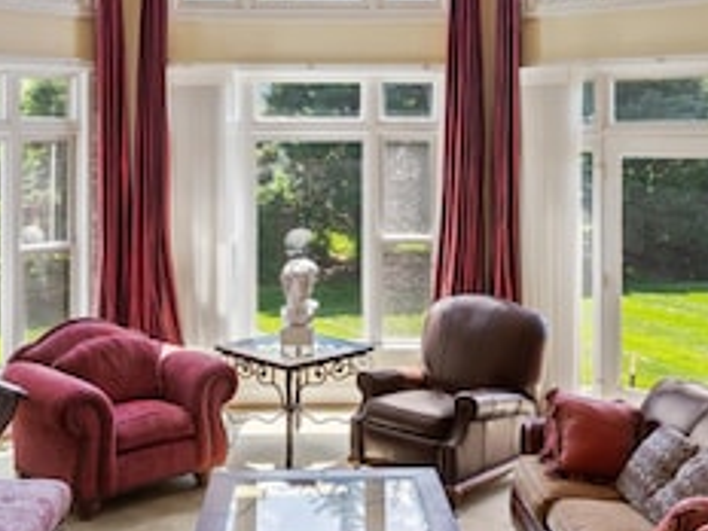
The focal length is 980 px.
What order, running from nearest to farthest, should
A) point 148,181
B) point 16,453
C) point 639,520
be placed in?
1. point 639,520
2. point 16,453
3. point 148,181

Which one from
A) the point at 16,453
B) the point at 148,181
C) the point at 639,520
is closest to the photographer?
the point at 639,520

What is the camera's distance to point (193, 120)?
21.5 feet

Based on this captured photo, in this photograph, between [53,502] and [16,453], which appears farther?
[16,453]

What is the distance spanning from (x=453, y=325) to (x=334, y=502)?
199 centimetres

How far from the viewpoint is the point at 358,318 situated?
7.04 meters

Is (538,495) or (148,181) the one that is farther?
(148,181)

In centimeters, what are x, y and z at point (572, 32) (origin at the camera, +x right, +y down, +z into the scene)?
(144, -155, 639)

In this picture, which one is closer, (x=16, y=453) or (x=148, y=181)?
(x=16, y=453)

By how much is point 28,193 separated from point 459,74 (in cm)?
293

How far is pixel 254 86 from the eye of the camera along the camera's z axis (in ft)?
22.2

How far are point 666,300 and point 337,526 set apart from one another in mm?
3129

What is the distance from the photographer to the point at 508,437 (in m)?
5.75

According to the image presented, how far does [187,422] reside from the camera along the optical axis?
556 centimetres

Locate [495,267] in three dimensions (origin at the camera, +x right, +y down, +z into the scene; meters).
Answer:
(0.92, -0.01, 6.51)

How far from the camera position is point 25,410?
522 cm

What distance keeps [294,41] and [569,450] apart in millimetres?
3410

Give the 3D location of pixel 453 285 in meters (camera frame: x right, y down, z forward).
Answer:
(0.65, 0.11, 6.59)

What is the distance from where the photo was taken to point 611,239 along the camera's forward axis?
20.9ft

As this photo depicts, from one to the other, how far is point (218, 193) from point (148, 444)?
187 centimetres

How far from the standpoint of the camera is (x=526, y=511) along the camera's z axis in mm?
4713

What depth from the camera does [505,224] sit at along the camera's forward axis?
6471 millimetres

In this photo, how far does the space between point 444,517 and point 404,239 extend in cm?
312
